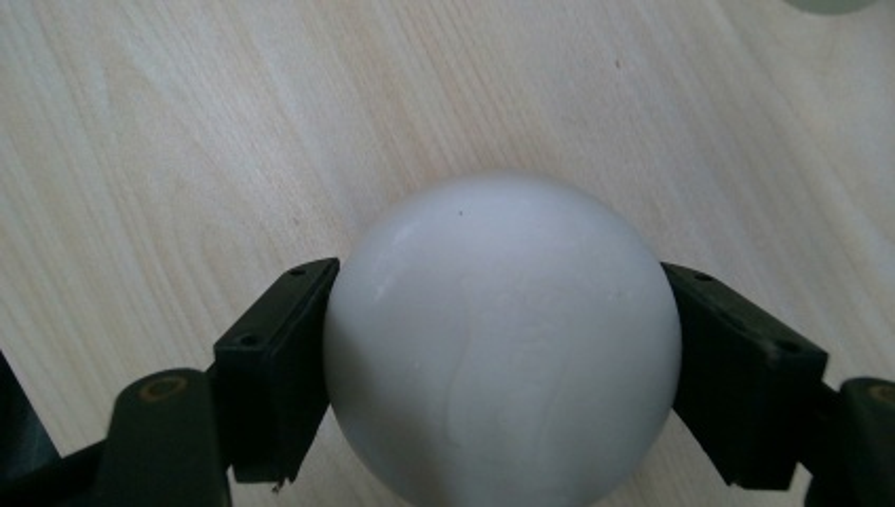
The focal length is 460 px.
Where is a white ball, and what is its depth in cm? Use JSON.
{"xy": [501, 343], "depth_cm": 7.2}
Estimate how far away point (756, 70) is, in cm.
11.7
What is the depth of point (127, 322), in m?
0.13
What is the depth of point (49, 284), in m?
0.13
